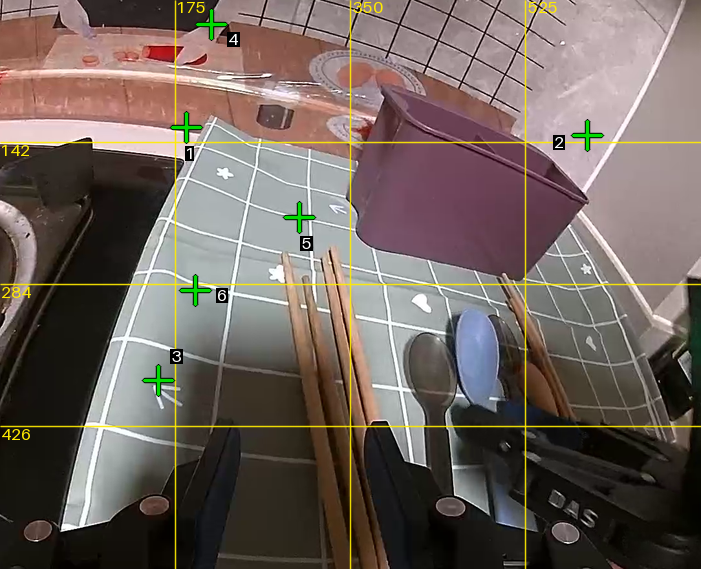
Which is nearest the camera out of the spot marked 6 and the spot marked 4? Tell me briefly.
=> It's the spot marked 6.
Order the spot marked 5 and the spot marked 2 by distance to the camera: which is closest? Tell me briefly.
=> The spot marked 5 sits closer.
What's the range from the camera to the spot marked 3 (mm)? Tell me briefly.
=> The camera is 164 millimetres from the spot marked 3.
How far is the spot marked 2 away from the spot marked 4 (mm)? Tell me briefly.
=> It comes to 431 millimetres.
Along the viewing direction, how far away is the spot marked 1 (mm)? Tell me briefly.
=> Its depth is about 347 millimetres.
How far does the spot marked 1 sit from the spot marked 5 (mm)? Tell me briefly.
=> Best guess: 164 millimetres.
